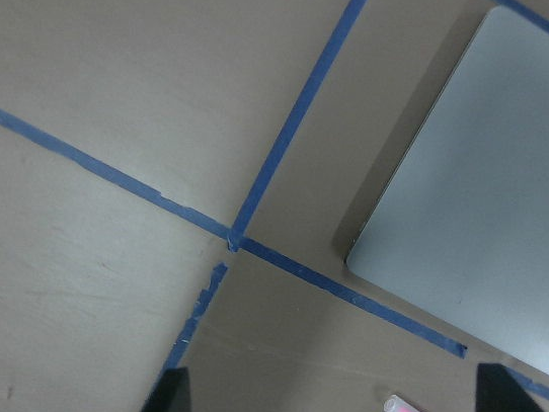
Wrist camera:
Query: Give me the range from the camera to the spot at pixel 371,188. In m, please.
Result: 0.350 meters
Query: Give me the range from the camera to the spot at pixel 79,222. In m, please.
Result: 0.356 meters
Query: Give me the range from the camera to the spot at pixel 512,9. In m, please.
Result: 0.328 meters
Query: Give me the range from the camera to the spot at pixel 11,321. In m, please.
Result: 0.369 meters
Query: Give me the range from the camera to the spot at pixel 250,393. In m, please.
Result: 0.379 meters
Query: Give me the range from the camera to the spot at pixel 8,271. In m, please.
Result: 0.363 meters
